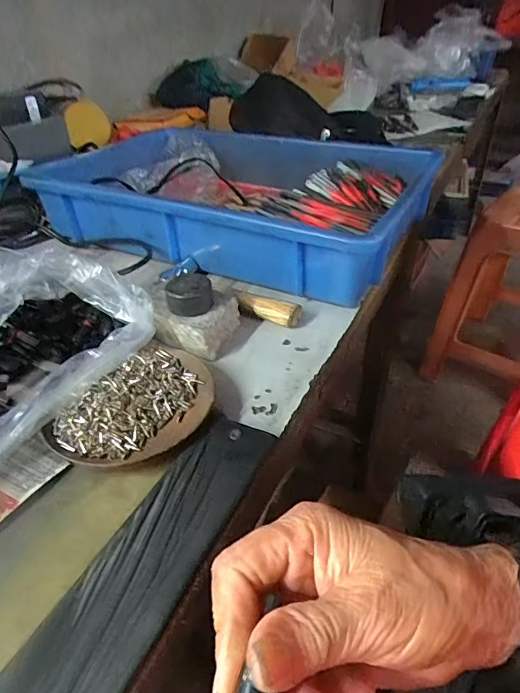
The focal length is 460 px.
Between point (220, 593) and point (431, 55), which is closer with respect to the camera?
point (220, 593)

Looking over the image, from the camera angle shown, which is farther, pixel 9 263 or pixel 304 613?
pixel 9 263

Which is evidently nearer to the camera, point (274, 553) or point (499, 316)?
point (274, 553)

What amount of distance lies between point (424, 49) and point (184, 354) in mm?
1385

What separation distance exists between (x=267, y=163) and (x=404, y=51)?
0.89 meters

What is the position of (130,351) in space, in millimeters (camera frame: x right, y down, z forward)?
(-100, 4, 352)

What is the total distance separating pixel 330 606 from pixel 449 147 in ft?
3.13

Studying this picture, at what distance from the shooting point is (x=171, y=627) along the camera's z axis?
0.685 ft

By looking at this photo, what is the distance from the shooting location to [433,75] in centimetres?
130.4

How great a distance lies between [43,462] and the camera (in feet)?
0.94

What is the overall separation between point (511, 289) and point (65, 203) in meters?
1.37

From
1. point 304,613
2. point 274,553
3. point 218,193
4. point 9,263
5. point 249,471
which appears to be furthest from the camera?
point 218,193

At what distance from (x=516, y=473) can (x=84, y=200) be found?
614 millimetres

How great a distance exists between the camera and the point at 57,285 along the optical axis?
0.38m

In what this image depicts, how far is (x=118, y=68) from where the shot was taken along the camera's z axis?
87.8 cm

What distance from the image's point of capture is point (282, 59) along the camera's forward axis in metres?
1.15

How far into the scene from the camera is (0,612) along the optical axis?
0.721ft

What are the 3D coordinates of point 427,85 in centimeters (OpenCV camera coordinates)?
(47.6, -74.2, 129.3)

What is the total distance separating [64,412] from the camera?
0.995 feet

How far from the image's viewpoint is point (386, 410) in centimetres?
124.5

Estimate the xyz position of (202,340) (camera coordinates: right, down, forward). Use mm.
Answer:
(-46, -5, 359)

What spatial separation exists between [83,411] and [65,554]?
9.2cm

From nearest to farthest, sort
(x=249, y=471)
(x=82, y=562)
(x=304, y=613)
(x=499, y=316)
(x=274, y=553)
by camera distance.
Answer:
(x=304, y=613) < (x=274, y=553) < (x=82, y=562) < (x=249, y=471) < (x=499, y=316)
